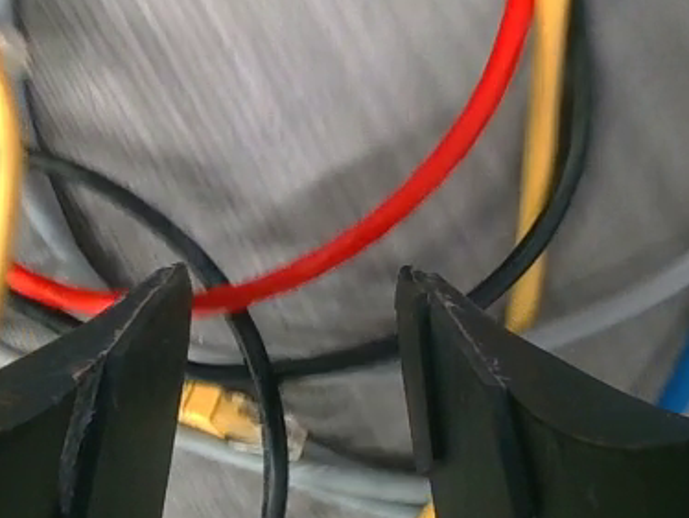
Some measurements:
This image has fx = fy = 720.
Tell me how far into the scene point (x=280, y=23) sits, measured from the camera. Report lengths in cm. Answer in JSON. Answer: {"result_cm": 17.0}
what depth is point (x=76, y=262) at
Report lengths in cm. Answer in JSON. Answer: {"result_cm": 20.3}
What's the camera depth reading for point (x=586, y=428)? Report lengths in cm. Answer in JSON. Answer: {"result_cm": 7.3}
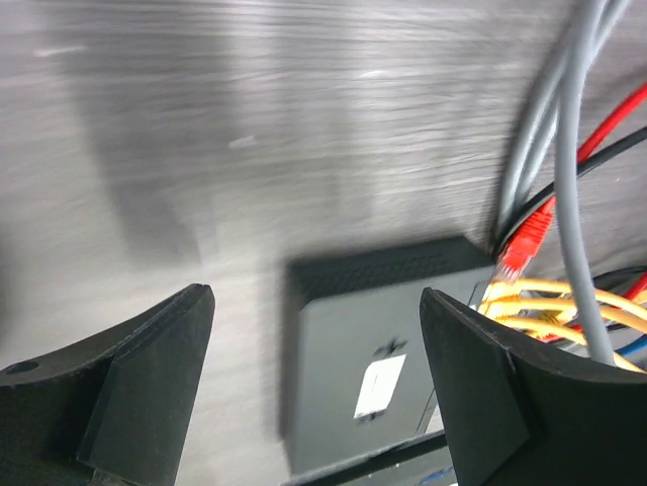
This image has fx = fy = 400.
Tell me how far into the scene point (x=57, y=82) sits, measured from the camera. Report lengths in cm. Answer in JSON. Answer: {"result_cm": 10.9}
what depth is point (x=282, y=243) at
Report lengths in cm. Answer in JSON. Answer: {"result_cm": 17.0}
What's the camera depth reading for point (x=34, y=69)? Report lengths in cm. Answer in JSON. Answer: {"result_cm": 10.5}
